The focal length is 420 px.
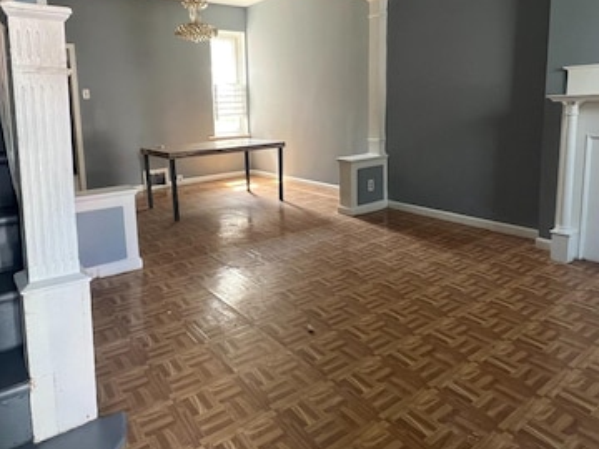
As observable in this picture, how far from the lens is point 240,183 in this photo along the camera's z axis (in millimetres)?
6551

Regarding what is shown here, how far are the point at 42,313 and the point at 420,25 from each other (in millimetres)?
4245

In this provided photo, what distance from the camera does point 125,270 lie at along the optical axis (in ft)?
10.3

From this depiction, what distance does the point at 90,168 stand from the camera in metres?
5.65

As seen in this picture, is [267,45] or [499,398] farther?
[267,45]

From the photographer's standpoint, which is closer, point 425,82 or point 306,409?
point 306,409

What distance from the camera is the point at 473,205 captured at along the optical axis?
13.6ft

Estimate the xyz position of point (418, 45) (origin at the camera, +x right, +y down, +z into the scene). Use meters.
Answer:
(1.23, -1.89, 4.23)

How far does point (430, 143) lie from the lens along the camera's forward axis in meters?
4.38

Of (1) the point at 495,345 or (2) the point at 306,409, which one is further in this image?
(1) the point at 495,345

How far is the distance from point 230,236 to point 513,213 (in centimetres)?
257

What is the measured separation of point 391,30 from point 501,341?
352cm

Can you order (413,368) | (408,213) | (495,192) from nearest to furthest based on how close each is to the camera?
(413,368) → (495,192) → (408,213)

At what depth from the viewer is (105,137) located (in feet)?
18.5

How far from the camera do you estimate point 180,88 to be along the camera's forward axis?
6144mm

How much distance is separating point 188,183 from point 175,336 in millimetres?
4480

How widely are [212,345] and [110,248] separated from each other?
4.39 feet

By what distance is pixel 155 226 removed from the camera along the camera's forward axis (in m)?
4.32

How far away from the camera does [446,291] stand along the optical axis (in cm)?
280

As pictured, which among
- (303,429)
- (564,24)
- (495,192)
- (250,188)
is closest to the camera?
(303,429)

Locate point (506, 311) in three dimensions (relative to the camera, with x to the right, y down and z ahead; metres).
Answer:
(1.17, 0.47, 2.55)

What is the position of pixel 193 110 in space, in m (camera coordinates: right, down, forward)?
(-1.68, -1.83, 6.38)

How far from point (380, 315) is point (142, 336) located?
131 cm
